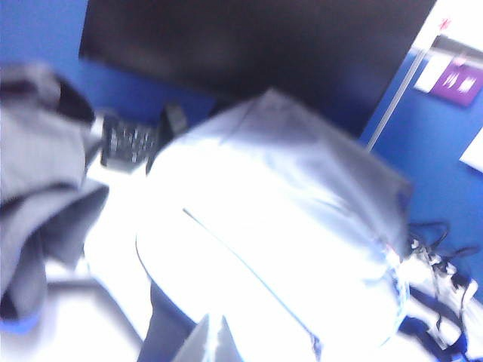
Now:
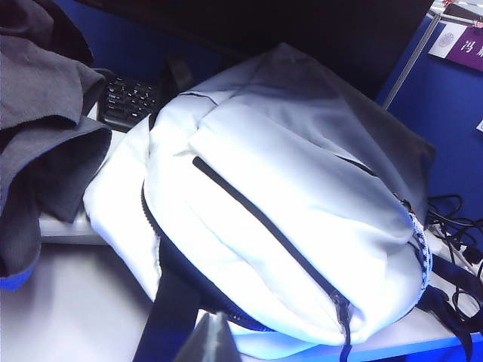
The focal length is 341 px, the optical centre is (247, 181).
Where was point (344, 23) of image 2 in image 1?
[327, 67]
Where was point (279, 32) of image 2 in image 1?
[267, 78]
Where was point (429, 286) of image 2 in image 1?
[406, 317]
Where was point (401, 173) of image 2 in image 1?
[376, 211]
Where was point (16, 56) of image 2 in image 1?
[28, 126]
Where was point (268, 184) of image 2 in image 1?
[248, 229]
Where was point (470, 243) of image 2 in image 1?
[455, 271]
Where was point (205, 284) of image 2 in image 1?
[189, 324]
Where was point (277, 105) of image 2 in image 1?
[262, 150]
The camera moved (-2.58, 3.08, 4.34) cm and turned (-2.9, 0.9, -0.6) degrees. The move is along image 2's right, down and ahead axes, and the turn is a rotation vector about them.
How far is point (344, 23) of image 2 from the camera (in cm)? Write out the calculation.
Match in image 1: (327, 67)
Lens distortion: small
Corrected for the turn = (327, 67) rotated by (2.9, -0.9, 0.6) degrees = (324, 49)
Parallax in y = 49 - 23 = 26 px
Pixels from centre = 49 - 181 = -132 px
Depth = (focal length * move down - pixels from centre * move ahead) / parallax = (341 * 3.08 - (-132) * 4.34) / 26 = (1050.28 - (-572.88)) / 26 = 1623.16 / 26 = 62.4 cm
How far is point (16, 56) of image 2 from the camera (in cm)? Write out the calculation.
Match in image 1: (28, 126)
Lens distortion: small
Corrected for the turn = (28, 126) rotated by (2.9, -0.9, 0.6) degrees = (19, 105)
Parallax in y = 105 - 56 = 49 px
Pixels from centre = 105 - 181 = -76 px
Depth = (focal length * move down - pixels from centre * move ahead) / parallax = (341 * 3.08 - (-76) * 4.34) / 49 = (1050.28 - (-329.84)) / 49 = 1380.12 / 49 = 28.2 cm
